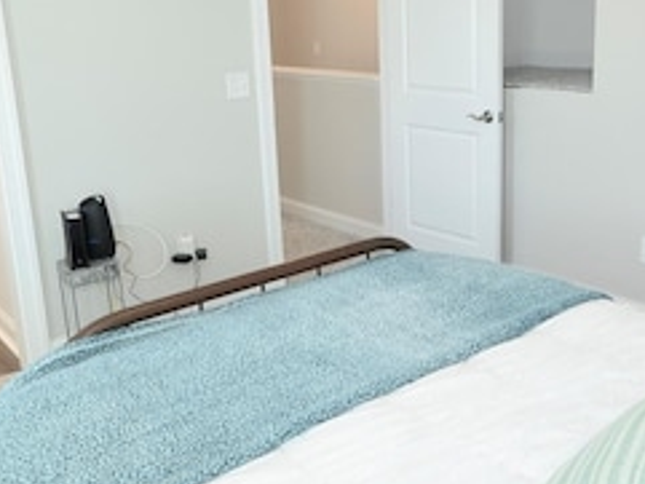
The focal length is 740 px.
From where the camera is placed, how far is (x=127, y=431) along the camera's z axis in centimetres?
151

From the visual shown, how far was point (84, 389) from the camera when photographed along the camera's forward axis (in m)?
1.68

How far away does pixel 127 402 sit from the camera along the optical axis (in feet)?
5.27

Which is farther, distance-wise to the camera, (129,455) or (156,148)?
(156,148)

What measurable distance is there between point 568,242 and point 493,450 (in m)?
2.39

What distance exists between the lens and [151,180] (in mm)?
3450

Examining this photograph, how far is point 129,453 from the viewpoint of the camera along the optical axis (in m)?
1.44

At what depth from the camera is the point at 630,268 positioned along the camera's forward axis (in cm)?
334

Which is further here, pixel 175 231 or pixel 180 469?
pixel 175 231

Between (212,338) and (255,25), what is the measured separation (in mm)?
2113

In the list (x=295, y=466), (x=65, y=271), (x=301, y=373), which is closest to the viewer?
(x=295, y=466)

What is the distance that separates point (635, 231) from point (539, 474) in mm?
2266

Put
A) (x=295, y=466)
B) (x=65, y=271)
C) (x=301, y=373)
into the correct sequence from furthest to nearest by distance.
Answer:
(x=65, y=271) > (x=301, y=373) > (x=295, y=466)

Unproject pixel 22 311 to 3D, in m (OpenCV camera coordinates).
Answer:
(-1.24, 0.28, 3.25)

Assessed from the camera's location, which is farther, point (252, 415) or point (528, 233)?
point (528, 233)

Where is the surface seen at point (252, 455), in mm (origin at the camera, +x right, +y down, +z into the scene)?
(-123, 392, 1434)

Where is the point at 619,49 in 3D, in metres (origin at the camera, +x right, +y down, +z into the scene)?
(1.32, -0.85, 3.11)

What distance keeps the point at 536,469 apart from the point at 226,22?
2.72 metres

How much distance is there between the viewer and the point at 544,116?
3510 millimetres

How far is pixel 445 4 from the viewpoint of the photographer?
3578 mm

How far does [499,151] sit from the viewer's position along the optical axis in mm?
3570

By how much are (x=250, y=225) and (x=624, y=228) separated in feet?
5.97

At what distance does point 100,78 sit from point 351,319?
1.84 m
